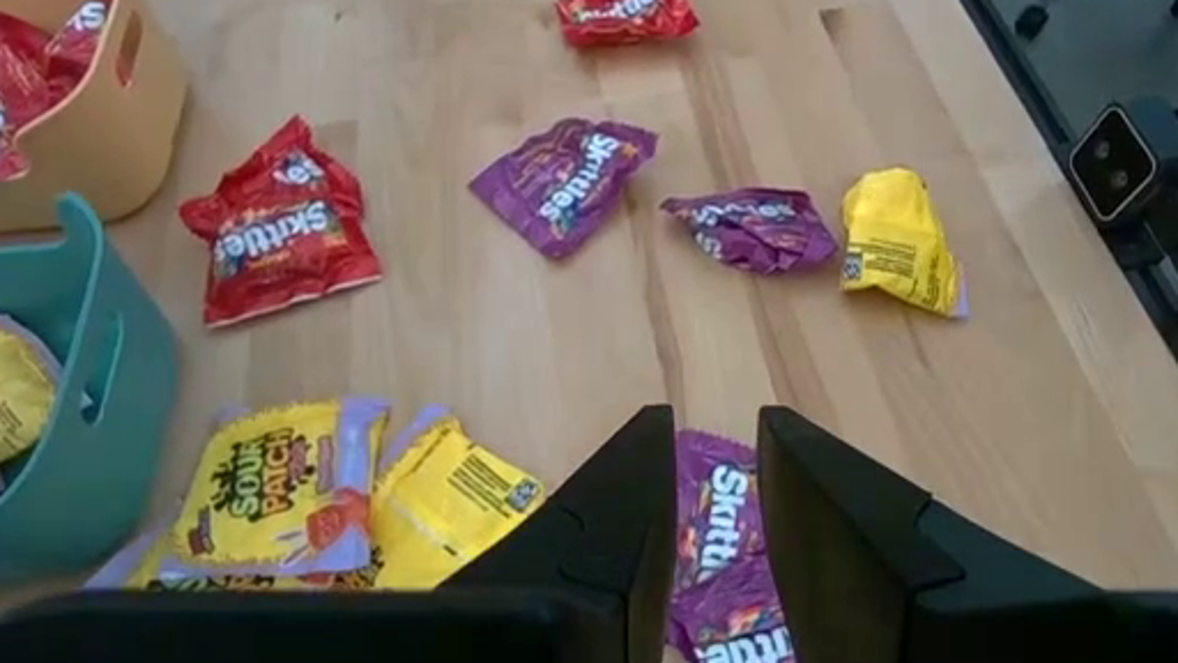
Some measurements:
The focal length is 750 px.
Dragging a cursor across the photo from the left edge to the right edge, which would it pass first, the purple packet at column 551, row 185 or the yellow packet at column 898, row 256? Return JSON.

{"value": "the purple packet"}

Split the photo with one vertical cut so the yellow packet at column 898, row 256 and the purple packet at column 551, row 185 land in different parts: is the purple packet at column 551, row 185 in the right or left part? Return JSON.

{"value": "left"}

